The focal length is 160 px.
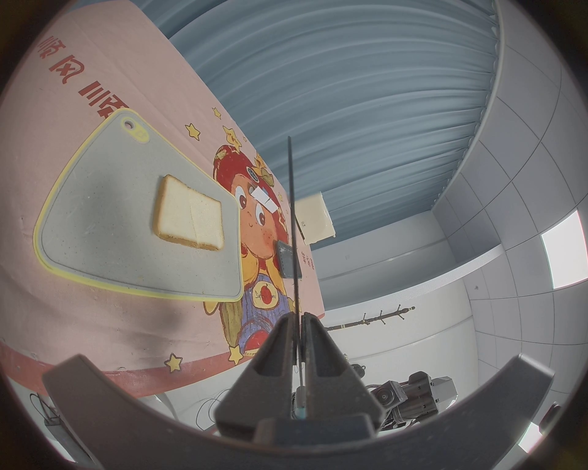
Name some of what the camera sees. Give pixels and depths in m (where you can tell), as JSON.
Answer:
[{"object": "grey cutting board", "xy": [91, 215]}, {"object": "bread slice", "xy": [189, 211], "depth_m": 0.176}]

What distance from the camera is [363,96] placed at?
77.3 centimetres

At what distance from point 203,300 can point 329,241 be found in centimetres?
288.0

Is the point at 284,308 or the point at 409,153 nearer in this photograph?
the point at 284,308

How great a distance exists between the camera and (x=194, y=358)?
12.6 cm

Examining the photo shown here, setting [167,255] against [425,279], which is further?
[425,279]

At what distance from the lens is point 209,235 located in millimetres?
198

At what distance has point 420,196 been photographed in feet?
6.72

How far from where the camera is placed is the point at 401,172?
1.51 m

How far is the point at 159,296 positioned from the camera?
0.396 feet

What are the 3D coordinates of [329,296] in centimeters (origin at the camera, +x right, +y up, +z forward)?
(65.7, -113.6, 278.4)

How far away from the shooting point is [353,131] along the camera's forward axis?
1025mm

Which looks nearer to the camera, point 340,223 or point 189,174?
point 189,174

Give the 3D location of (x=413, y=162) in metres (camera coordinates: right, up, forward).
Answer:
(1.305, 0.783, 1.385)

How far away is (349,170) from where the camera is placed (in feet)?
4.58

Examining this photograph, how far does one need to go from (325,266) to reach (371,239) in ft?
3.33

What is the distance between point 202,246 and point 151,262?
7.1 cm

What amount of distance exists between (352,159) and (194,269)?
1465 millimetres
